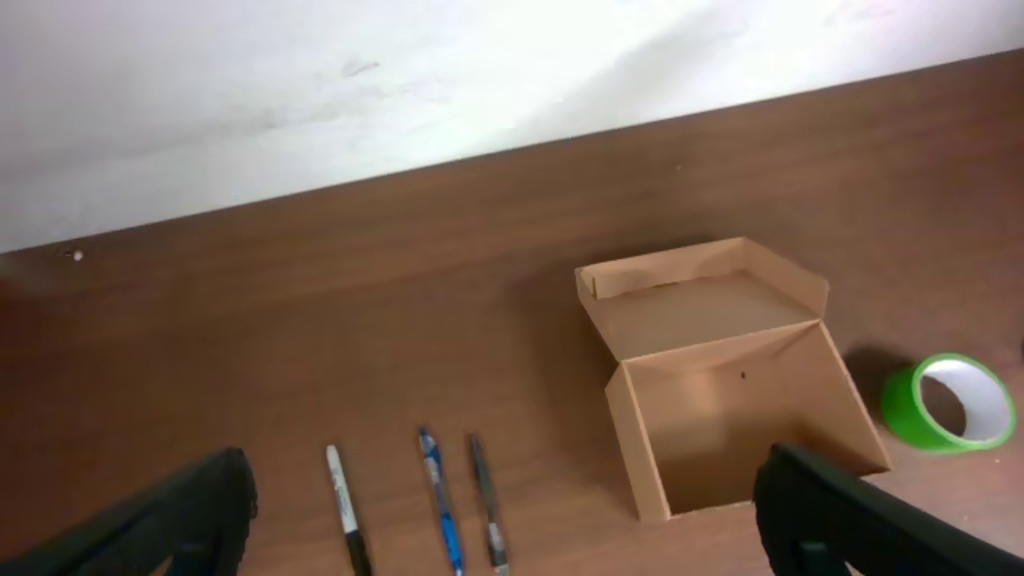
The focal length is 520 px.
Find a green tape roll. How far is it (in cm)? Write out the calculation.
Pixel: (968, 378)
Endpoints: (948, 354), (948, 452)
Size in the image = 452 - 354 = 98 px
Real size ~ 9.4 cm
Distance = focal length * real size / size in the image = 520 * 9.4 / 98 = 49.9 cm
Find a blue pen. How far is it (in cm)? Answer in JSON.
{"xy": [432, 455], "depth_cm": 52.8}
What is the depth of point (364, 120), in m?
0.59
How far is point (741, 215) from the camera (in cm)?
63.7
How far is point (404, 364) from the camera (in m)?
0.57
